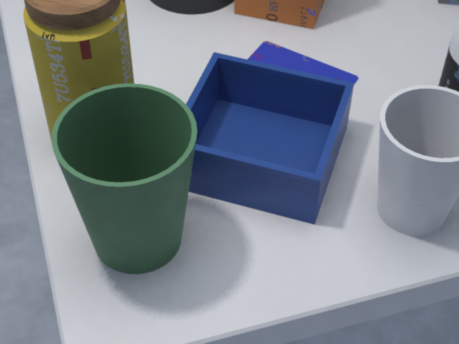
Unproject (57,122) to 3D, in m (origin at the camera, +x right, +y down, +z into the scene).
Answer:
(-0.098, -0.028, 0.460)

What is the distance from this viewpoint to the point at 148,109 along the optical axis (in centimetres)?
48.9

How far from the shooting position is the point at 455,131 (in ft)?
1.692

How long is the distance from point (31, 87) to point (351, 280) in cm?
29.1

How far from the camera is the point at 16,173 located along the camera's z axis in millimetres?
1416

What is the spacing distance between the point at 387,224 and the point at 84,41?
22.9 centimetres

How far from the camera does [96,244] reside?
49.8 cm

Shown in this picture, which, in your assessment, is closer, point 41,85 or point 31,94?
point 41,85

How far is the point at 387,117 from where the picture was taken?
501mm

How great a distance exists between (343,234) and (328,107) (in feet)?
0.334

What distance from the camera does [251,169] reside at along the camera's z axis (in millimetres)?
518

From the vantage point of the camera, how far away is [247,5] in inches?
26.69

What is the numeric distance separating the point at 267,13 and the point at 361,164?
0.577 ft

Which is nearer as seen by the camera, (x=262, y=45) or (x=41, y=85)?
(x=41, y=85)

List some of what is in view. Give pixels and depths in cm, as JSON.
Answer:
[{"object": "cup", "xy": [128, 152], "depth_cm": 51.3}]

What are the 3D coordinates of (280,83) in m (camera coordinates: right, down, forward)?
(0.036, -0.064, 0.581)

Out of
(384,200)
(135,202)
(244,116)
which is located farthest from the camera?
(244,116)

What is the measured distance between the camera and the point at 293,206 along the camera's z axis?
53.0 cm
